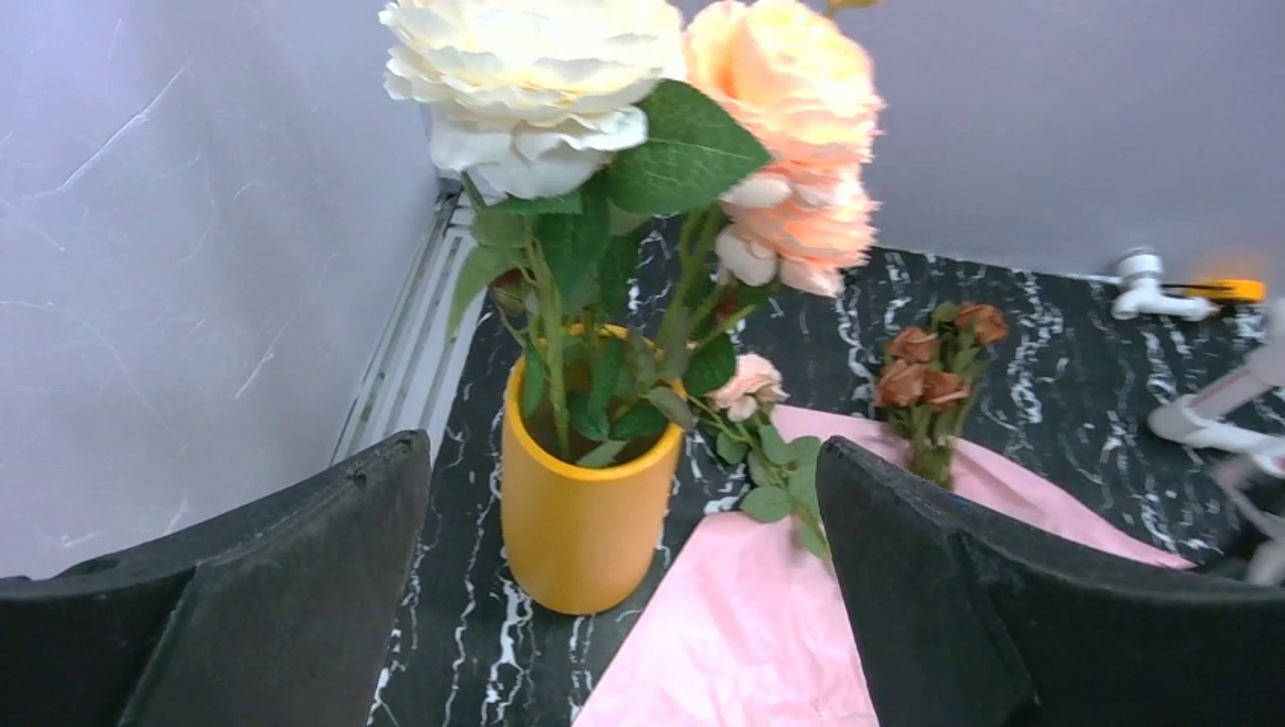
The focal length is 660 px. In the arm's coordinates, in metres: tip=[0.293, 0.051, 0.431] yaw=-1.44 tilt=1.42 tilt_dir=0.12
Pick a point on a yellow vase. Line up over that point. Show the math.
Yellow vase: at (582, 515)
Going straight down, the gripper lands at: (577, 668)
Gap right in the picture ≈ -0.005 m
Gap up in the picture ≈ 0.046 m
Picture right, in the arm's axes = (cos(yaw), sin(yaw)) = (cos(-1.44), sin(-1.44)) = (0.130, -0.991)
Picture up, in the arm's axes = (-sin(yaw), cos(yaw)) = (0.991, 0.130)
Move = gap right · picture right + gap up · picture up = -0.005 · (0.130, -0.991) + 0.046 · (0.991, 0.130) = (0.045, 0.011) m
New position = tip + move = (0.293, 0.051) + (0.045, 0.011) = (0.338, 0.062) m
Distance to move = √(0.045² + 0.011²) = 0.046 m
Already lined up (within 0.02 m)? 0.046 ≥ 0.02, so no
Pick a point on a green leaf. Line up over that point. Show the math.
Green leaf: at (672, 174)
Going straight down, the gripper lands at: (577, 668)
Gap right in the picture ≈ 0.011 m
Gap up in the picture ≈ 0.070 m
Picture right, in the arm's axes = (cos(yaw), sin(yaw)) = (cos(-1.44), sin(-1.44)) = (0.130, -0.991)
Picture up, in the arm's axes = (-sin(yaw), cos(yaw)) = (0.991, 0.130)
Move = gap right · picture right + gap up · picture up = 0.011 · (0.130, -0.991) + 0.070 · (0.991, 0.130) = (0.071, -0.002) m
New position = tip + move = (0.293, 0.051) + (0.071, -0.002) = (0.364, 0.049) m
Distance to move = √(0.071² + (-0.002)²) = 0.071 m
Already lined up (within 0.02 m)? 0.071 ≥ 0.02, so no
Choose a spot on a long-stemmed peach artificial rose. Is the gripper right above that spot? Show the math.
Long-stemmed peach artificial rose: at (778, 64)
Going straight down, the gripper lands at: (577, 668)
Gap right in the picture ≈ 0.044 m
Gap up in the picture ≈ 0.117 m
Picture right, in the arm's axes = (cos(yaw), sin(yaw)) = (cos(-1.44), sin(-1.44)) = (0.130, -0.991)
Picture up, in the arm's axes = (-sin(yaw), cos(yaw)) = (0.991, 0.130)
Move = gap right · picture right + gap up · picture up = 0.044 · (0.130, -0.991) + 0.117 · (0.991, 0.130) = (0.122, -0.028) m
New position = tip + move = (0.293, 0.051) + (0.122, -0.028) = (0.415, 0.023) m
Distance to move = √(0.122² + (-0.028)²) = 0.125 m
Lined up (within 0.02 m)? 0.125 ≥ 0.02, so no
